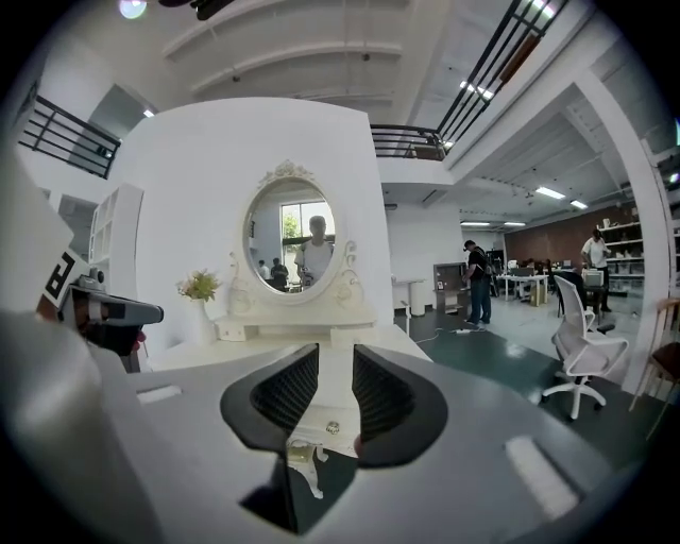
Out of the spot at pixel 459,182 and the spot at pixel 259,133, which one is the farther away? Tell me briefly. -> That's the spot at pixel 459,182.
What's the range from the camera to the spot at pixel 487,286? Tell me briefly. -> Depth: 2.35 metres.
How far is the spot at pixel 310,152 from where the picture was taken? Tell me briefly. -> I'd estimate 0.74 metres.
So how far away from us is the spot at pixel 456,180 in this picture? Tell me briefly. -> The camera is 2.07 metres from the spot at pixel 456,180.
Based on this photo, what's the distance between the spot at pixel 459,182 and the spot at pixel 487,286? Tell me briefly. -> ~1.94 metres
